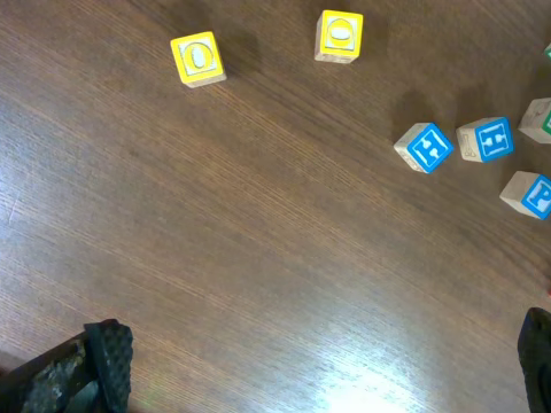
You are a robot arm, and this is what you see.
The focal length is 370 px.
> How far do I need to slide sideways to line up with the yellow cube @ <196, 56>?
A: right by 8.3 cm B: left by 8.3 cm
B
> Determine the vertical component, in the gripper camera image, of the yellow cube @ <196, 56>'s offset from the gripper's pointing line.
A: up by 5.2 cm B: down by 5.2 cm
A
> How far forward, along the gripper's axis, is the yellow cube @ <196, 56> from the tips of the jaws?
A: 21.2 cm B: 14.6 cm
A
